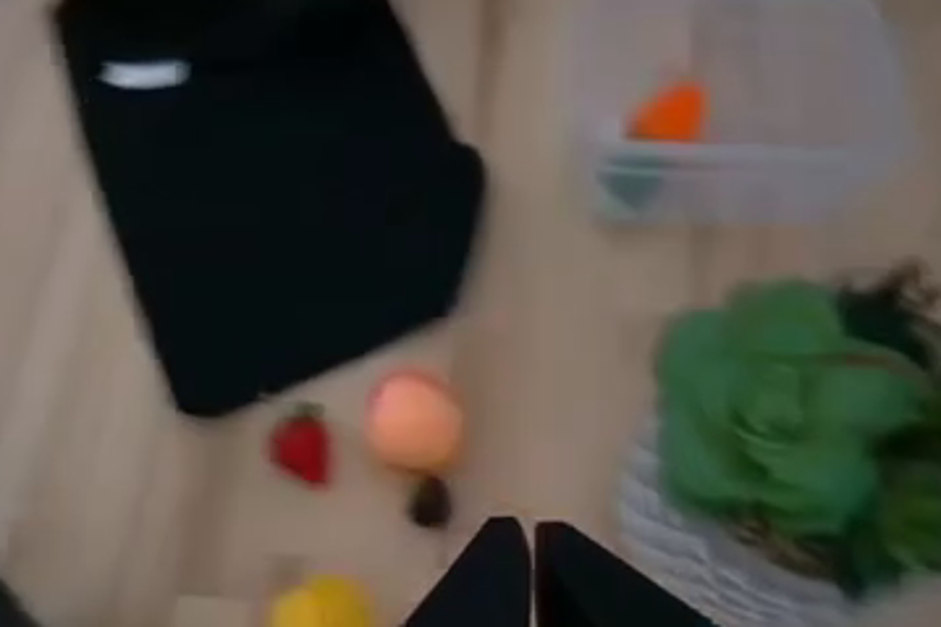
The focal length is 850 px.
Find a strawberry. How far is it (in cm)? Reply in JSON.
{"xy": [300, 442], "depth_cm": 44.1}
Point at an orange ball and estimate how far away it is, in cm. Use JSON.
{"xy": [415, 421], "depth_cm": 42.6}
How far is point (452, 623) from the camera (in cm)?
7.5
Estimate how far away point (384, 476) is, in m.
0.461
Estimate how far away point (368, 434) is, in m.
0.471
